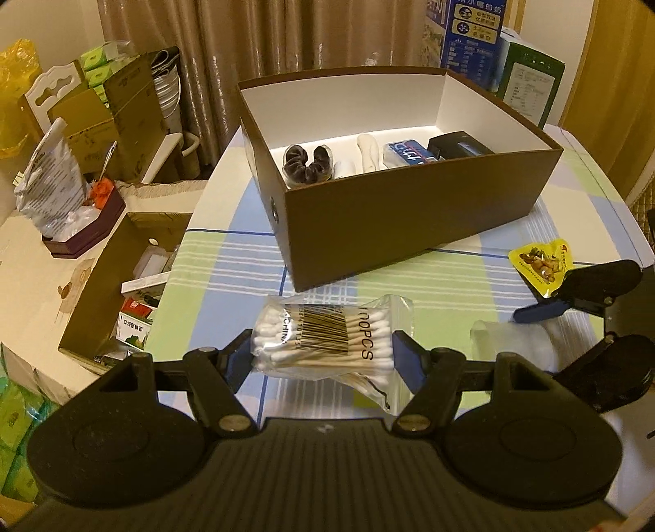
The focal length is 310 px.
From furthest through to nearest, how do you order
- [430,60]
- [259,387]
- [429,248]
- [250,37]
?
[250,37]
[430,60]
[429,248]
[259,387]

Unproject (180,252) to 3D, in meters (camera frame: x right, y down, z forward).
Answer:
(-0.155, -0.009, 0.304)

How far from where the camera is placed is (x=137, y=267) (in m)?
0.580

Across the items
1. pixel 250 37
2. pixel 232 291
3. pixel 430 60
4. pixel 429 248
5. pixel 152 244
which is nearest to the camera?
pixel 232 291

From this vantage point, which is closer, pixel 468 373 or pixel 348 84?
pixel 468 373

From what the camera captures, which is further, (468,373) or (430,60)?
(430,60)

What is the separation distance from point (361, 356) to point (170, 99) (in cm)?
140.0

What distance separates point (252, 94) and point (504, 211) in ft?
1.112

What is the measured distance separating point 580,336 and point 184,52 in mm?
1631

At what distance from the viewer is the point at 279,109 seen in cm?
36.7

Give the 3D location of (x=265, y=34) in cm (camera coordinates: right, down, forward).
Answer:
(-26.4, -101.2, 107.5)

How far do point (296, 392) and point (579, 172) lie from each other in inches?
25.29

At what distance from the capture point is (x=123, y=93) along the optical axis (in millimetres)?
710

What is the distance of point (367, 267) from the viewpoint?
0.287 m

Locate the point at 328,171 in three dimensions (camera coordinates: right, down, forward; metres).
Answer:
(0.004, -0.102, 0.339)

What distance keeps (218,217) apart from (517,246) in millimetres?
356

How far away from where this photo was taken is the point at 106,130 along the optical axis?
0.698 metres

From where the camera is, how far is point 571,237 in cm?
32.9

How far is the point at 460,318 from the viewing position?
0.262 m

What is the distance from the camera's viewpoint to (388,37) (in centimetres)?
106.0

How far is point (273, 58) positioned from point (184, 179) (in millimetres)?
695

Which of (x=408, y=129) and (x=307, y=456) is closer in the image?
(x=307, y=456)

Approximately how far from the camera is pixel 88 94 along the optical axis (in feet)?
1.929
